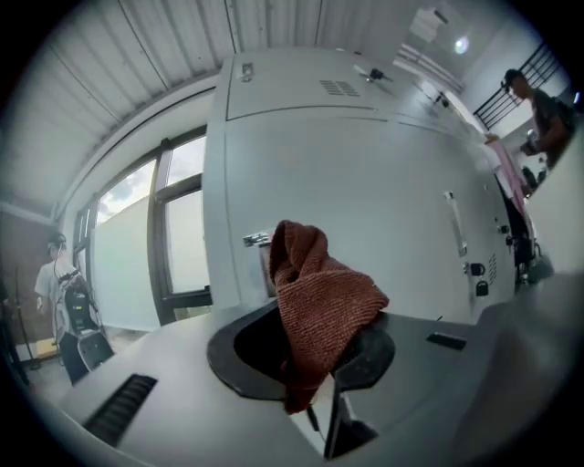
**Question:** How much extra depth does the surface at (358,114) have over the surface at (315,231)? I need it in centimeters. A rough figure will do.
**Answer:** 7

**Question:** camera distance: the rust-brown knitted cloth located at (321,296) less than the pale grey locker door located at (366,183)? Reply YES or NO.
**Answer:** YES

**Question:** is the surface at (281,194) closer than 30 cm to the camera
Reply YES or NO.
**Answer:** YES

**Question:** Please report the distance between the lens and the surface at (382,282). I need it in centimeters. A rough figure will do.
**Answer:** 12

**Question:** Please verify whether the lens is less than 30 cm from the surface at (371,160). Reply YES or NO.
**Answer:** YES

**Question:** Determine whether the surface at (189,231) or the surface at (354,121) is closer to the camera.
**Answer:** surface at (354,121)

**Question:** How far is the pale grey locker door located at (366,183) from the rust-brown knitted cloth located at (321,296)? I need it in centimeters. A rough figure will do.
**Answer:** 13

